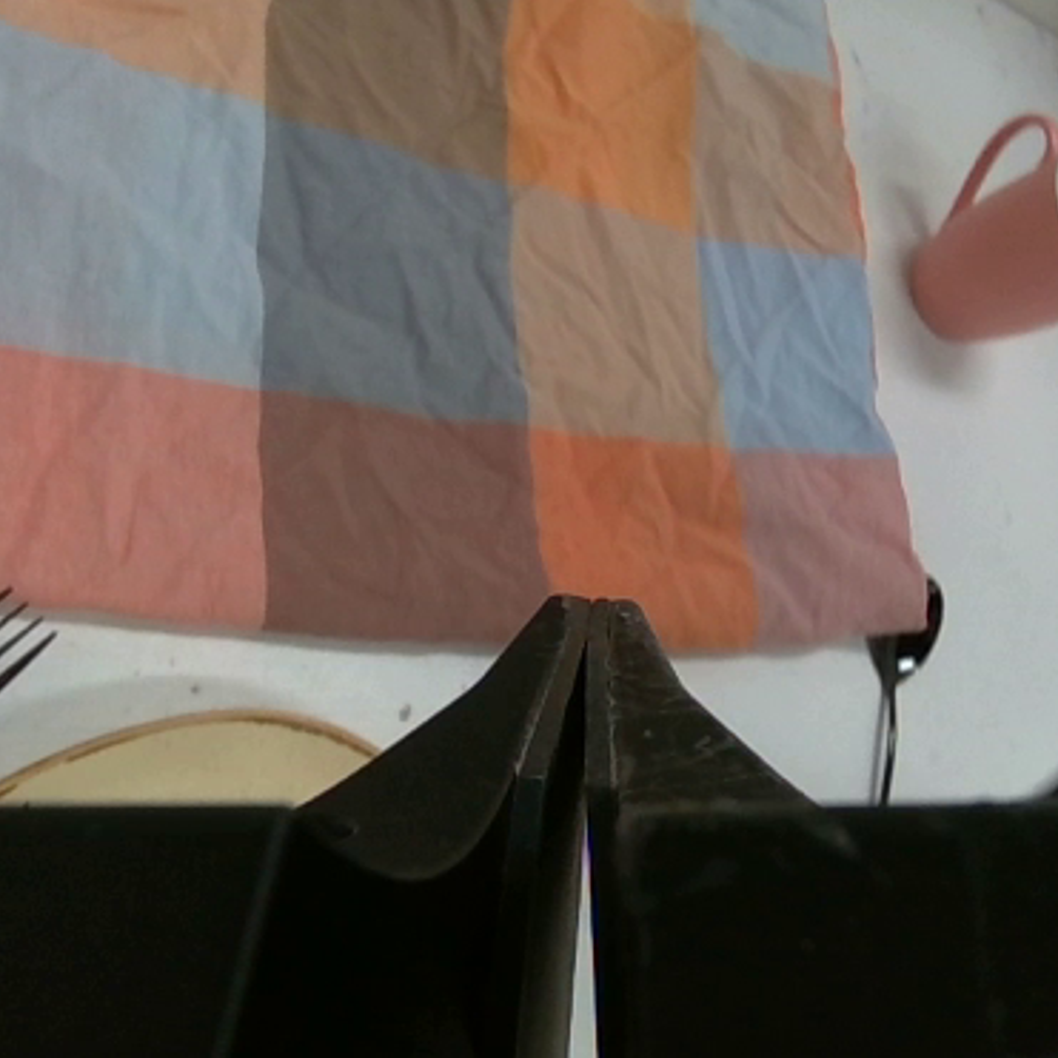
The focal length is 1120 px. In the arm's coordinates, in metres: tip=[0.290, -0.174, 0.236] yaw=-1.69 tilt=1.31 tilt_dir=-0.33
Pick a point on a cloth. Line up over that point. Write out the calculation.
Cloth: pixel (275, 212)
Spot straight below the gripper: (133, 767)
Gap right in the image ≈ 0.019 m
Gap up in the image ≈ 0.185 m
Image right, in the arm's axes = (cos(yaw), sin(yaw)) = (cos(-1.69), sin(-1.69)) = (-0.119, -0.993)
Image up, in the arm's axes = (-sin(yaw), cos(yaw)) = (0.993, -0.119)
Move = gap right × image right + gap up × image up = 0.019 × (-0.119, -0.993) + 0.185 × (0.993, -0.119) = (0.181, -0.041) m
Goal = tip + move = (0.290, -0.174) + (0.181, -0.041) = (0.471, -0.215) m
Distance to move = √(0.181² + (-0.041)²) = 0.186 m
Already lined up (within 0.02 m)? 0.186 ≥ 0.02, so no
